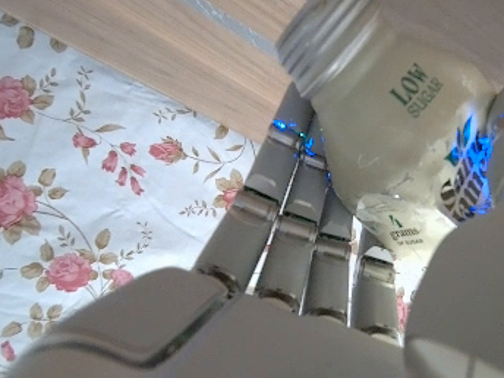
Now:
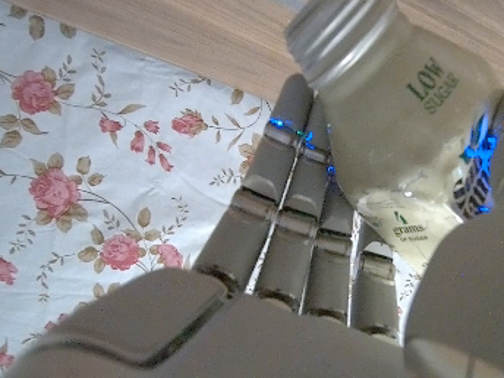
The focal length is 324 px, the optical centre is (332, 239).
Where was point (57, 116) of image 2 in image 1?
[29, 124]
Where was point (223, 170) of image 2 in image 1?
[196, 201]
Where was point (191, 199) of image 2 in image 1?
[157, 227]
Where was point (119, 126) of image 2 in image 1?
[93, 143]
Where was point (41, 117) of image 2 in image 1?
[11, 123]
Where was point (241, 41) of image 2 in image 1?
[226, 81]
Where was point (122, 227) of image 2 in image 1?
[76, 246]
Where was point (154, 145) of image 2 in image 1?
[127, 167]
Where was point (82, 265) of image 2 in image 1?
[23, 282]
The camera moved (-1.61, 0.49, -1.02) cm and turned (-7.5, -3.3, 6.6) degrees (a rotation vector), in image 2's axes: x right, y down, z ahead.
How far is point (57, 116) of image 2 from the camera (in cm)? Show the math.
In image 1: (29, 124)
Lens distortion: small, but non-square pixels can throw off triangulation
Estimated depth ≈ 42.1 cm
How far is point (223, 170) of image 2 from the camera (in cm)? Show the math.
In image 1: (196, 201)
Lens distortion: small, but non-square pixels can throw off triangulation
Estimated depth ≈ 48.4 cm
